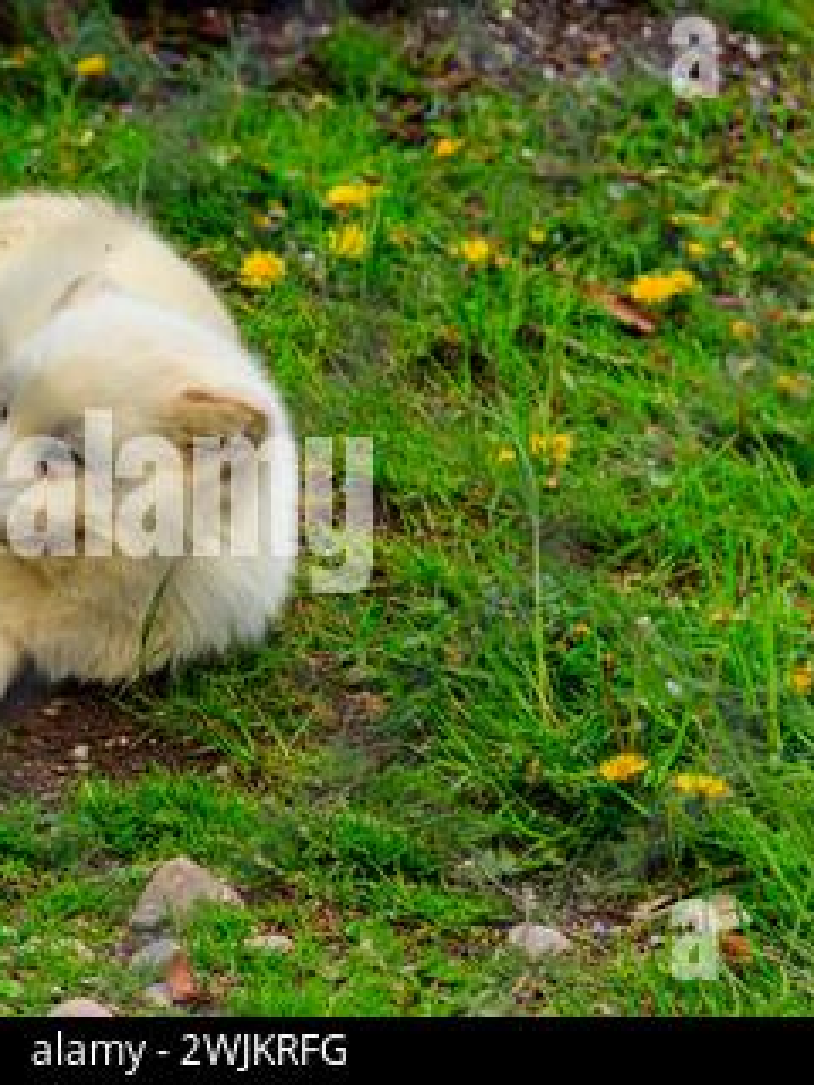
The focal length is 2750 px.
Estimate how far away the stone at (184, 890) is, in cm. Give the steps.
Edge pixels: (128, 925), (237, 890)
True span ≈ 14.3 cm
Apparent span = sqrt((237 - 128)^2 + (925 - 890)^2) = 114 px
Distance = focal length * true span / apparent span = 2750 * 14.3 / 114 = 345.0 cm
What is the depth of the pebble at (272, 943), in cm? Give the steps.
Edge pixels: (244, 942), (294, 944)
True span ≈ 6.1 cm
Apparent span = sqrt((294 - 244)^2 + (944 - 942)^2) = 50 px
Distance = focal length * true span / apparent span = 2750 * 6.1 / 50 = 335.5 cm
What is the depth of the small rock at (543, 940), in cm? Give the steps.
Edge pixels: (507, 933), (571, 949)
True span ≈ 8.4 cm
Apparent span = sqrt((571 - 507)^2 + (949 - 933)^2) = 66 px
Distance = focal length * true span / apparent span = 2750 * 8.4 / 66 = 350.0 cm
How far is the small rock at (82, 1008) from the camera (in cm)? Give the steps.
Edge pixels: (49, 1011), (115, 1010)
True span ≈ 7.7 cm
Apparent span = sqrt((115 - 49)^2 + (1011 - 1010)^2) = 66 px
Distance = focal length * true span / apparent span = 2750 * 7.7 / 66 = 320.8 cm
